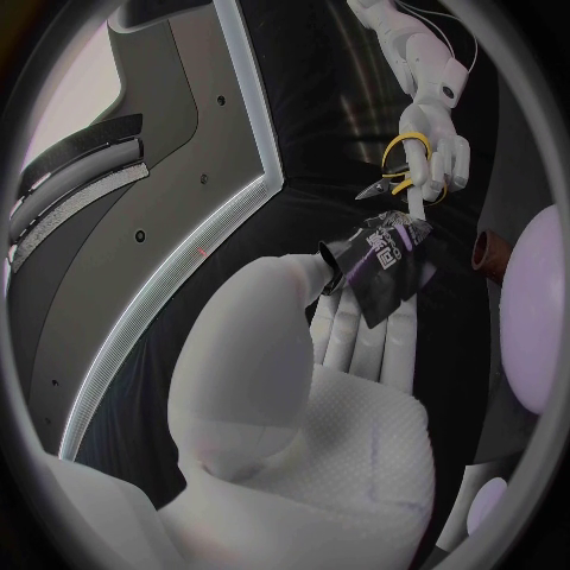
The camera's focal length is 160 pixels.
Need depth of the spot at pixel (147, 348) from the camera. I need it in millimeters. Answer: 931
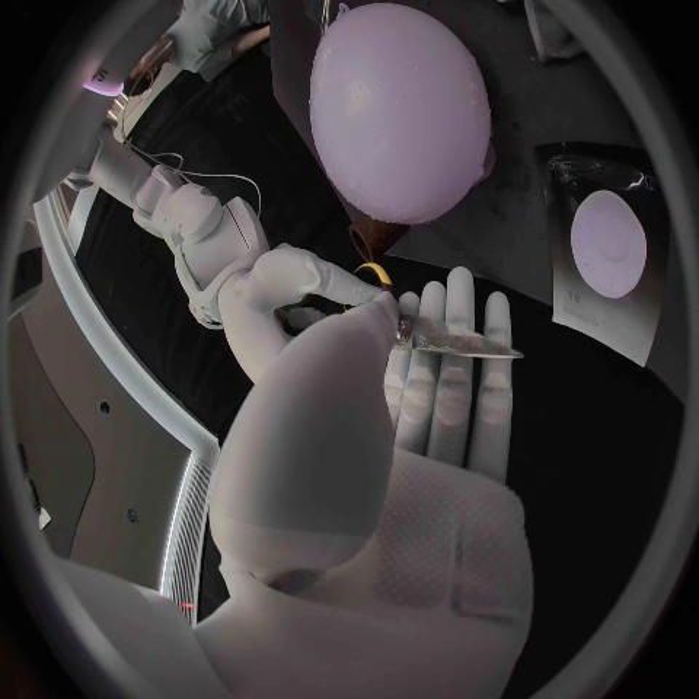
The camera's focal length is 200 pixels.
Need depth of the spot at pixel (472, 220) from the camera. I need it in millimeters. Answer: 182
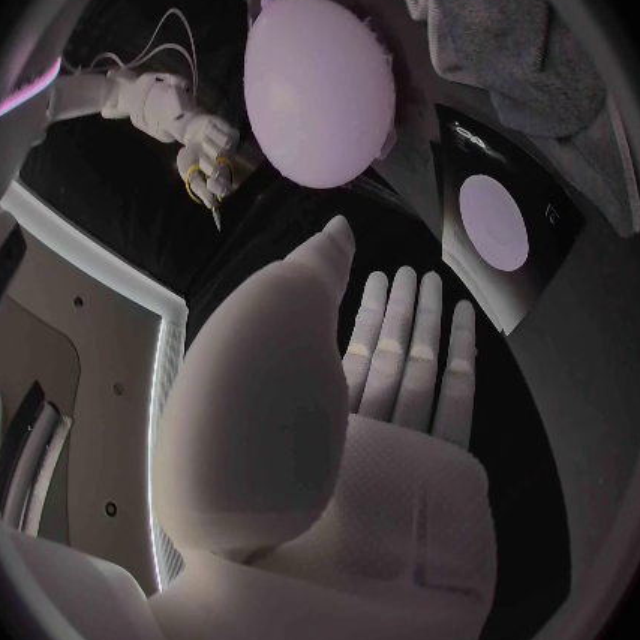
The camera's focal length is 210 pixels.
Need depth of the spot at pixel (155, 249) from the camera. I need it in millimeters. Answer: 1182
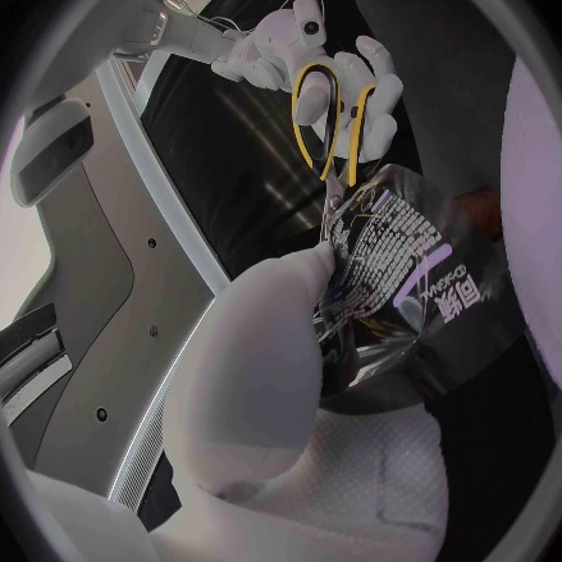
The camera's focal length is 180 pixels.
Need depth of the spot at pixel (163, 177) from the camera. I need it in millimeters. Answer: 1181
